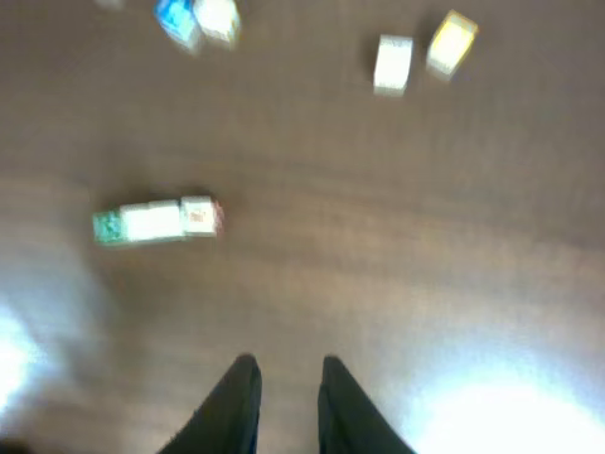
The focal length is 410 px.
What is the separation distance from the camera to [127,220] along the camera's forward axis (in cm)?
41.0

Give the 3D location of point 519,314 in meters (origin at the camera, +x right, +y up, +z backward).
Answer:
(0.214, -0.086, -0.409)

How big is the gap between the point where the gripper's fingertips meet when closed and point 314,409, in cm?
36.3

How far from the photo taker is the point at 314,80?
0.430 meters

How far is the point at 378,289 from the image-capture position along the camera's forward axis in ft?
1.378

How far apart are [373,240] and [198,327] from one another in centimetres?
20.7

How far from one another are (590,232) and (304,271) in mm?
282

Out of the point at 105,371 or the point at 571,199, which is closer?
the point at 571,199

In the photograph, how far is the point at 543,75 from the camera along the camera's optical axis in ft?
1.352

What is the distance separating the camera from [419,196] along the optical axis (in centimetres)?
41.9

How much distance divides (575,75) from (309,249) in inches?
12.37

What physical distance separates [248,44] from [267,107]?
0.073 metres

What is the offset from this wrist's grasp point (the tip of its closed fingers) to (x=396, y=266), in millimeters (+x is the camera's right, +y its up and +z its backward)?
(99, -6, -324)

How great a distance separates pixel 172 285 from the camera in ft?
1.432

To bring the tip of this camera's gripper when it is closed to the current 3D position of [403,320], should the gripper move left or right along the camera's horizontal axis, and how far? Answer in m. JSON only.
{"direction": "right", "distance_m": 0.106}

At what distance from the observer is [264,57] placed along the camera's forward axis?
1.426 ft

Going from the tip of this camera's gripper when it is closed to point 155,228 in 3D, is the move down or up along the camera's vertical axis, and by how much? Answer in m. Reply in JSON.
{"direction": "up", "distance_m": 0.033}

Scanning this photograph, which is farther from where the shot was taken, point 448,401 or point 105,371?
point 105,371

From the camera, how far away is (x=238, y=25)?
437mm

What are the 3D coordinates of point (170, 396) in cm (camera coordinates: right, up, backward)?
(-14.2, -18.3, -43.5)

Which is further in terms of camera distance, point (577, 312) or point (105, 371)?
point (105, 371)

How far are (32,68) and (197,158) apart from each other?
227 millimetres

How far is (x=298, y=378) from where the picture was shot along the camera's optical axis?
424 millimetres

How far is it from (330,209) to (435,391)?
0.689 feet

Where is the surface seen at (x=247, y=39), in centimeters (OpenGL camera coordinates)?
(-5.9, 20.2, -43.6)
